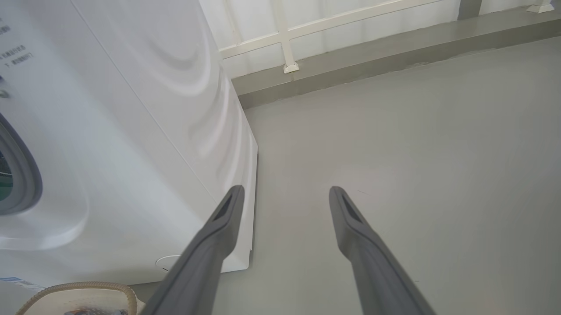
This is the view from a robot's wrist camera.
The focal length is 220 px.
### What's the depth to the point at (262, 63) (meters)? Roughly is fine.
~1.12 m.

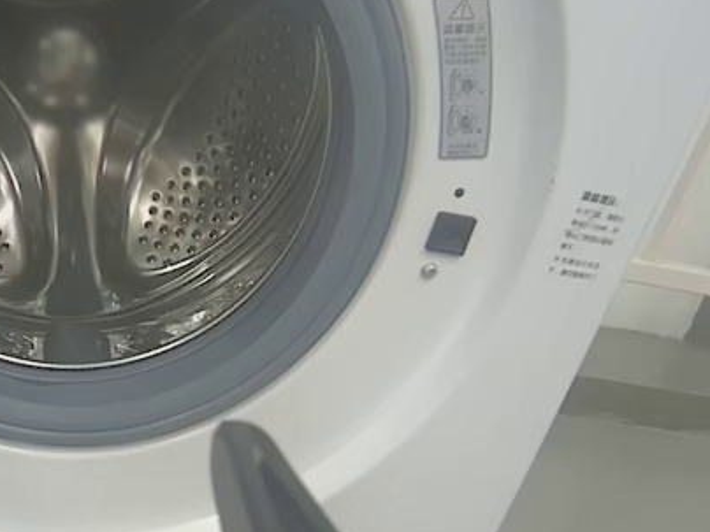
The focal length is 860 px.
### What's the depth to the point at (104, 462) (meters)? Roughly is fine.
~0.49 m.

